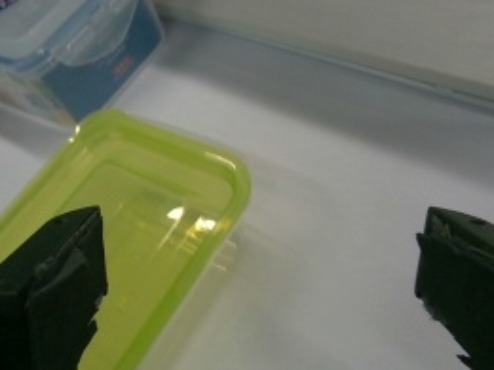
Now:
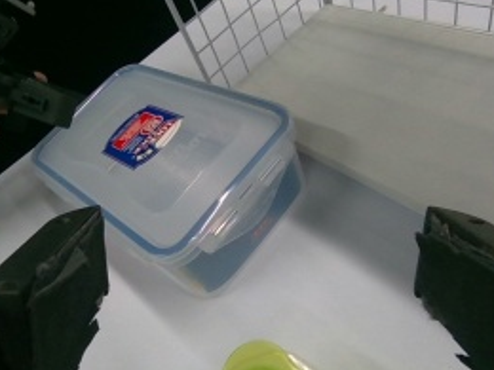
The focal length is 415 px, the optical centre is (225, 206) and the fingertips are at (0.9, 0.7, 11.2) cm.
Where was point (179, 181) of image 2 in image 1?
[37, 13]
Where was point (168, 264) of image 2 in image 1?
[25, 75]
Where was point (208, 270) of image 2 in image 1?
[70, 94]
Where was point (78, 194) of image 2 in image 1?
out of view
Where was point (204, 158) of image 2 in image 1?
out of view
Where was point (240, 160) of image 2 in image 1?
out of view
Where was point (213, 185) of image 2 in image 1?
[67, 9]
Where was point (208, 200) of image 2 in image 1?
[62, 19]
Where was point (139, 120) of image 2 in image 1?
out of view
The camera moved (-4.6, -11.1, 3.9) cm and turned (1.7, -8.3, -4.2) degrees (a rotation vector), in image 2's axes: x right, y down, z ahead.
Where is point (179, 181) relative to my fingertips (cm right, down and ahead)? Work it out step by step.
In image 1: (37, 13)
Lens distortion: small
Corrected for the turn = (37, 13) rotated by (-1.7, 8.3, 4.2) degrees = (120, 27)
Disparity in y = 27 - 181 = -154 px
Pixels from centre = 27 - 206 = -179 px
Depth = (focal length * move down - pixels from centre * move ahead) / disparity = (415 * (-11.1) - (-179) * 3.9) / (-154) = (-4606.5 - (-698.1)) / (-154) = -3908.4 / (-154) = 25.4 cm
Right of the camera = (x - centre x) * depth / focal length = (179 - 225) * 25.4 / 415 = -2.8 cm
Down from the camera = (y - centre y) * depth / focal length = (181 - 206) * 25.4 / 415 = -1.5 cm
From the fingertips = (right, down, depth) - fingertips = (-2.8, -1.5, 25.4) - (0.9, 0.7, 11.2) = (-3.7, -2.2, 14.2) cm
Would the fingertips close on that exact spot? no
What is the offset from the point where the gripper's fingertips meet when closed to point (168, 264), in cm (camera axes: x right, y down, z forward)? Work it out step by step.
In image 1: (25, 75)
Lens distortion: small
Corrected for the turn = (25, 75) rotated by (-1.7, 8.3, 4.2) degrees = (105, 84)
Disparity in y = 84 - 264 = -180 px
Pixels from centre = 84 - 206 = -122 px
Depth = (focal length * move down - pixels from centre * move ahead) / disparity = (415 * (-11.1) - (-122) * 3.9) / (-180) = (-4606.5 - (-475.8)) / (-180) = -4130.7 / (-180) = 22.9 cm
Right of the camera = (x - centre x) * depth / focal length = (168 - 225) * 22.9 / 415 = -3.1 cm
Down from the camera = (y - centre y) * depth / focal length = (264 - 206) * 22.9 / 415 = 3.2 cm
From the fingertips = (right, down, depth) - fingertips = (-3.1, 3.2, 22.9) - (0.9, 0.7, 11.2) = (-4.0, 2.5, 11.7) cm
Would the fingertips close on that exact spot? no
